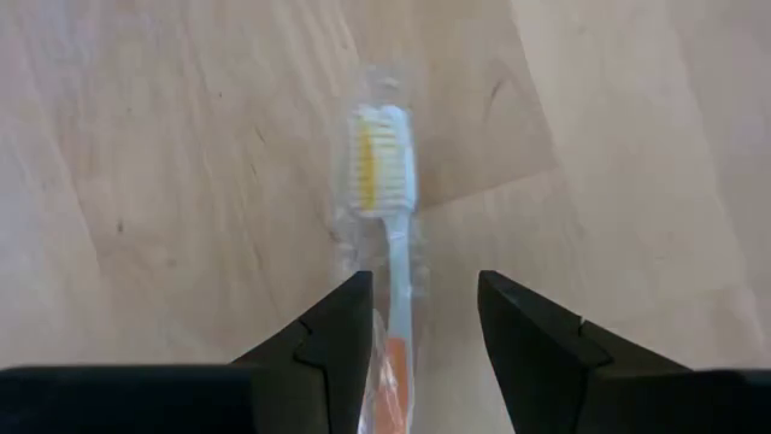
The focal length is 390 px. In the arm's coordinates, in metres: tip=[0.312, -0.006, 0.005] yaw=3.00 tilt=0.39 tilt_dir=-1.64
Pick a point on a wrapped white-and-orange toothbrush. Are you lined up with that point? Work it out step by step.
Wrapped white-and-orange toothbrush: at (388, 217)
Going straight down, the gripper lands at: (422, 280)
Error right in the picture: about -0.010 m
Error up in the picture: about 0.020 m
Picture right, in the arm's axes = (cos(yaw), sin(yaw)) = (cos(3.00), sin(3.00)) = (-0.990, 0.141)
Picture up, in the arm's axes = (-sin(yaw), cos(yaw)) = (-0.141, -0.990)
Move = error right * picture right + error up * picture up = -0.010 * (-0.990, 0.141) + 0.020 * (-0.141, -0.990) = (0.007, -0.021) m
New position = tip + move = (0.312, -0.006) + (0.007, -0.021) = (0.319, -0.027) m
Length of the move = sqrt(0.007^2 + (-0.021)^2) = 0.022 m
Lined up (within 0.02 m)? 0.022 >= 0.02, so no
